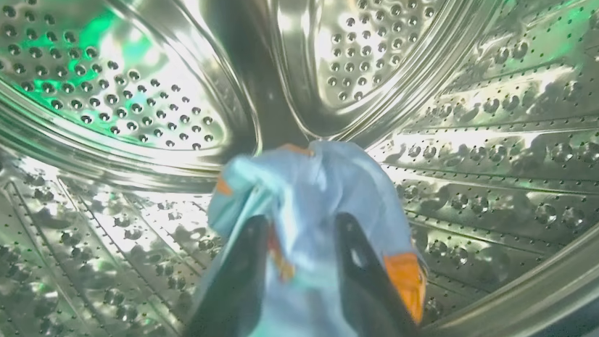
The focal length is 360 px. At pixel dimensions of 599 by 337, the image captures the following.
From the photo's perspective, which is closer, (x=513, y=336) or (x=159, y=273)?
(x=513, y=336)

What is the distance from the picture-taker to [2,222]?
257mm

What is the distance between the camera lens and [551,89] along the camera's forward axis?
24.8 cm

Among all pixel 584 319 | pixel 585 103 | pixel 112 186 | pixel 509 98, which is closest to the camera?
pixel 584 319

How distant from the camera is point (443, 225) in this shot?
27.5cm

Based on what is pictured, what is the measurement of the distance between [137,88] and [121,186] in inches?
3.83

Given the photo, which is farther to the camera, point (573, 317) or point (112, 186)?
point (112, 186)

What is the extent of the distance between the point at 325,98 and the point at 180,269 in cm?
21.4

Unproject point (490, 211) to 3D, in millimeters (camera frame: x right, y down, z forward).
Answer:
(139, 32, 250)

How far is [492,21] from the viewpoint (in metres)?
0.32

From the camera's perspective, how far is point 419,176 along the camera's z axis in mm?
322

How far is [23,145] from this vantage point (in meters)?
0.32

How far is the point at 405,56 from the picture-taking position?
1.181ft

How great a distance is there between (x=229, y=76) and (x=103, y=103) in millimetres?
121

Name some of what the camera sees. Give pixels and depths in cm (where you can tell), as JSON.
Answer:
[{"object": "drum", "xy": [64, 88], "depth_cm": 31.7}, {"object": "garment", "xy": [319, 175]}]

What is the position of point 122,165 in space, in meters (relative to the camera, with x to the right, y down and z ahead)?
(-0.176, -0.002, 0.357)

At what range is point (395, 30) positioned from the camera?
1.148 ft

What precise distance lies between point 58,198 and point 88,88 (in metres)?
0.10
